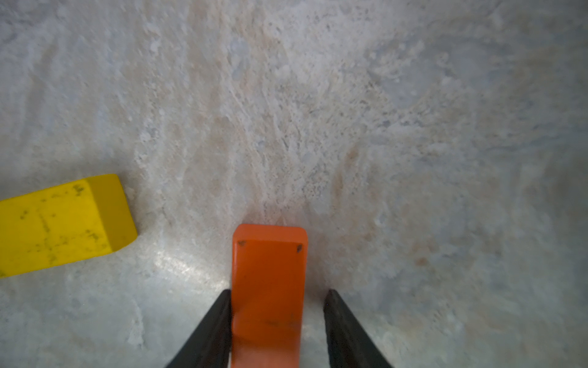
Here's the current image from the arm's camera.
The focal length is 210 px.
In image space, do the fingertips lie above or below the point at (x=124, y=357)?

Above.

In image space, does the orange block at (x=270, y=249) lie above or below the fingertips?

Above.

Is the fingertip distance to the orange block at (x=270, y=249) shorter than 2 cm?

No.

